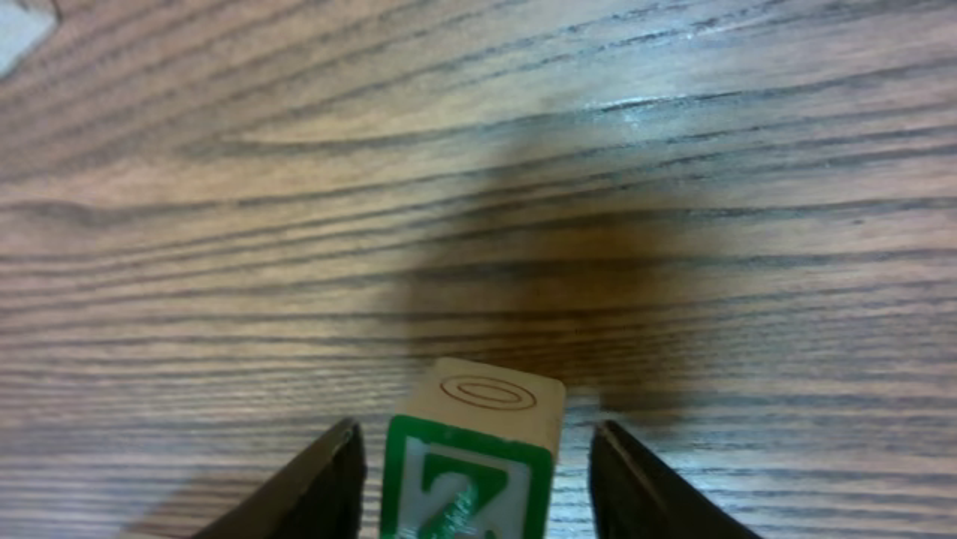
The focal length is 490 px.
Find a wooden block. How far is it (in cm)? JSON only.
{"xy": [476, 424], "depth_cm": 8.2}
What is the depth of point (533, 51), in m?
0.100
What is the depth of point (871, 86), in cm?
8.7
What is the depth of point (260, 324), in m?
0.125
